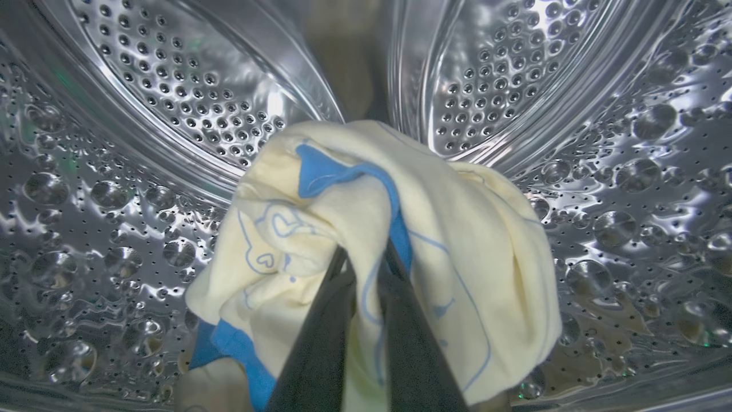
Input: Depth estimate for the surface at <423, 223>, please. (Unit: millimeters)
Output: about 97mm
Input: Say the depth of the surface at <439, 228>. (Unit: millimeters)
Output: about 97mm
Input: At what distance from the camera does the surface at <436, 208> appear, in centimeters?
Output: about 10.3cm
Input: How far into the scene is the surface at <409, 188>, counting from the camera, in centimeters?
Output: about 9.5cm
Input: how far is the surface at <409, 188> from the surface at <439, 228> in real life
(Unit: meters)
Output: about 0.017m
